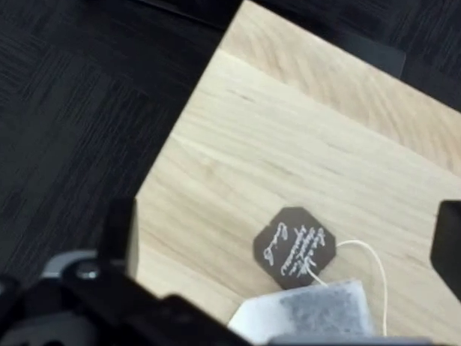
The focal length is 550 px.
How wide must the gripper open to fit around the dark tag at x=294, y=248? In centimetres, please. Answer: I'd put it at 2.8 centimetres.
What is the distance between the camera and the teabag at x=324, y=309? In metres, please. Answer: About 0.206 metres.
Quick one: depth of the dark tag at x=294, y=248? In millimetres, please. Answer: It's roughly 217 millimetres from the lens.
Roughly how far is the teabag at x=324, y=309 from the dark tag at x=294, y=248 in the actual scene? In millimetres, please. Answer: About 25 millimetres apart.
